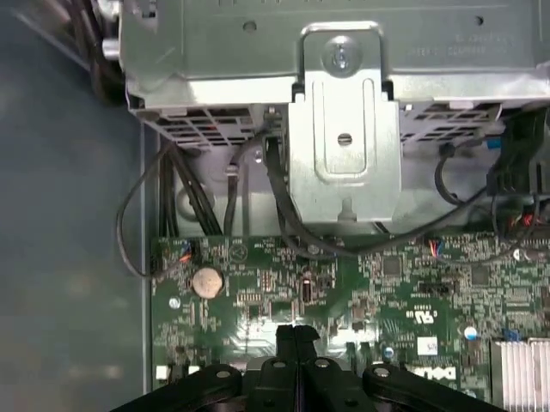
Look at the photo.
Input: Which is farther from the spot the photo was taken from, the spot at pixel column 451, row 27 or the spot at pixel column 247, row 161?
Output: Given the spot at pixel column 451, row 27 and the spot at pixel column 247, row 161, the farther one from the lens is the spot at pixel column 247, row 161.
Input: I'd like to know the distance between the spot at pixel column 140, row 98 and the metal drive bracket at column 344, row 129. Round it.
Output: The direct distance between the spot at pixel column 140, row 98 and the metal drive bracket at column 344, row 129 works out to 4 inches.
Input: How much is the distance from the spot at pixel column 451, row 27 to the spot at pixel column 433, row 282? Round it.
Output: The segment joining the spot at pixel column 451, row 27 and the spot at pixel column 433, row 282 has a length of 6 inches.
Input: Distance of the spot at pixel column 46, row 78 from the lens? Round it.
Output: The camera sees the spot at pixel column 46, row 78 at a depth of 5 inches.
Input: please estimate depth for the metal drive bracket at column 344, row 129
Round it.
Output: From the lens, the metal drive bracket at column 344, row 129 is about 6 inches away.
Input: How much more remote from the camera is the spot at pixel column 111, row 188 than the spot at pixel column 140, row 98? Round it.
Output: The difference in camera distance, the spot at pixel column 111, row 188 minus the spot at pixel column 140, row 98, is 1 inch.
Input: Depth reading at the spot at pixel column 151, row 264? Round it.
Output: The camera is separated from the spot at pixel column 151, row 264 by 9 inches.
